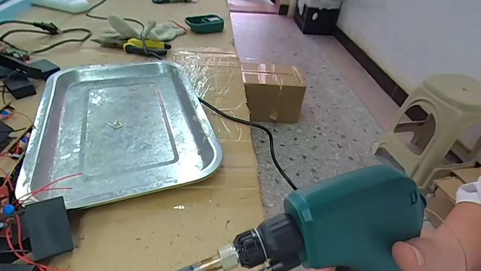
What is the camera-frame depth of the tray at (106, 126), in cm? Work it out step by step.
Edge pixels: (15, 186), (222, 151)
Real span parallel to the image plane ≈ 29.4 cm
Span in the image = √((222 - 15)² + (186 - 151)²) = 210 px
Focal length ≈ 280 px
Distance = focal length × real span / span in the image = 280 × 29.4 / 210 = 39.2 cm
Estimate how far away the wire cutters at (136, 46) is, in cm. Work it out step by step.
Edge pixels: (91, 40), (171, 47)
Real span parallel to the image plane ≈ 16.8 cm
Span in the image = √((171 - 91)² + (47 - 40)²) = 80 px
Distance = focal length × real span / span in the image = 280 × 16.8 / 80 = 58.8 cm
